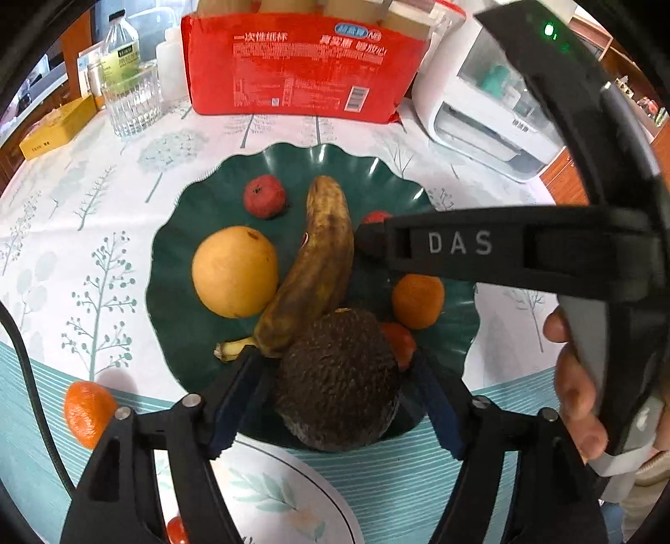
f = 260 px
Operator: How much distance separates the camera from the point at (354, 464)?
A) 7 cm
B) 3 cm
C) 1 cm
D) 14 cm
Robot: D) 14 cm
Operator: How much distance separates the camera from the point at (387, 106)?
A) 28 cm
B) 18 cm
C) 12 cm
Robot: A) 28 cm
Operator: How much distance separates the camera from the point at (162, 439)?
A) 6 cm
B) 13 cm
Robot: A) 6 cm
Operator: How much distance separates the camera from the point at (424, 353)?
A) 7 cm
B) 11 cm
Robot: B) 11 cm
Operator: How much distance separates the camera from the point at (536, 304)?
A) 16 cm
B) 23 cm
Robot: B) 23 cm
Operator: How much distance separates the camera from the point at (233, 352)?
A) 14 cm
B) 6 cm
Robot: A) 14 cm
Operator: What's the depth of the point at (382, 452) in this frame?
A) 9 cm
B) 14 cm
C) 3 cm
D) 5 cm
Robot: B) 14 cm
Operator: Tell me how far it is between the point at (162, 439) and the point at (382, 452).
A) 9 cm
B) 4 cm
C) 6 cm
D) 14 cm
Robot: D) 14 cm
